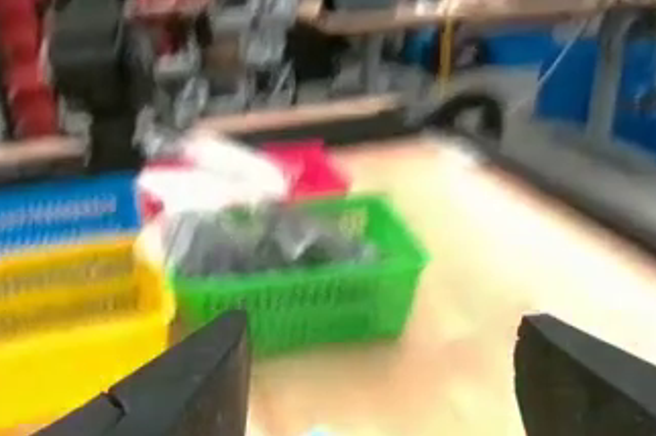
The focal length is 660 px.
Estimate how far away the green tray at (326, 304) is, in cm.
38.2
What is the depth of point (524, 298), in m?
0.443
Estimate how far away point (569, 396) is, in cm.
8.5
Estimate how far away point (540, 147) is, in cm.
318.8
